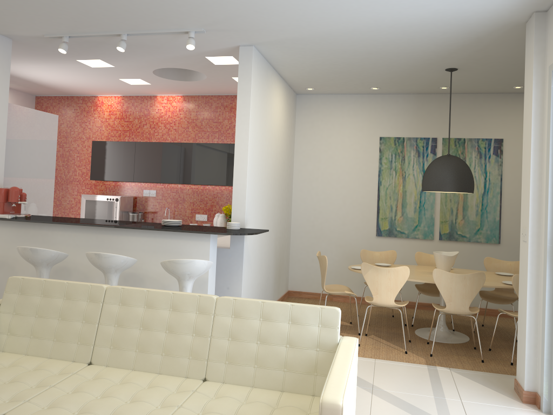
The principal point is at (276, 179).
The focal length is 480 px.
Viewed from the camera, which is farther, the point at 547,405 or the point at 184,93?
the point at 184,93

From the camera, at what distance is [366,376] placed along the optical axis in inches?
168

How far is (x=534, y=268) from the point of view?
387 cm

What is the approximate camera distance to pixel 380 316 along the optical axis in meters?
6.51

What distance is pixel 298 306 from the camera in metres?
2.90

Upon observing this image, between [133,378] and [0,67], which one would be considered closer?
[133,378]

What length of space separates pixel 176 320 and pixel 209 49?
3383 mm

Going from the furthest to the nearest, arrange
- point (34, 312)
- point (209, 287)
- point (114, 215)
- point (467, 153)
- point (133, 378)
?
1. point (114, 215)
2. point (467, 153)
3. point (209, 287)
4. point (34, 312)
5. point (133, 378)

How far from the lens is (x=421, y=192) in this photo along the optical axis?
7077 mm

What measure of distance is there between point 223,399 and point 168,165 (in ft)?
17.8

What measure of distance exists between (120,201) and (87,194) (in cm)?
104

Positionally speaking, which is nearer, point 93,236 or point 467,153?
point 93,236

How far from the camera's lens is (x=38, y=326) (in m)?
3.22

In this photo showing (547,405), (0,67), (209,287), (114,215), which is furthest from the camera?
(114,215)

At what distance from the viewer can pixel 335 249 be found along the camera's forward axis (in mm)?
7353

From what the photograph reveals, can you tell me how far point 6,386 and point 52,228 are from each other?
8.15ft

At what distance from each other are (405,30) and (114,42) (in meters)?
3.13

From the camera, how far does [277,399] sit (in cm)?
267

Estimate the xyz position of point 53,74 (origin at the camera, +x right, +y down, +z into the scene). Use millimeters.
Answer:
(-3251, -1531, 6977)

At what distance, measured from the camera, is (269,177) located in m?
6.09

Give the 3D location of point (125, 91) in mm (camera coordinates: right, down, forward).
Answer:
(-2536, -1467, 8004)

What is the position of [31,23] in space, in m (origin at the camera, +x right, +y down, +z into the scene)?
(-2.47, -1.57, 4.81)

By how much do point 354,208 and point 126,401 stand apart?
518cm
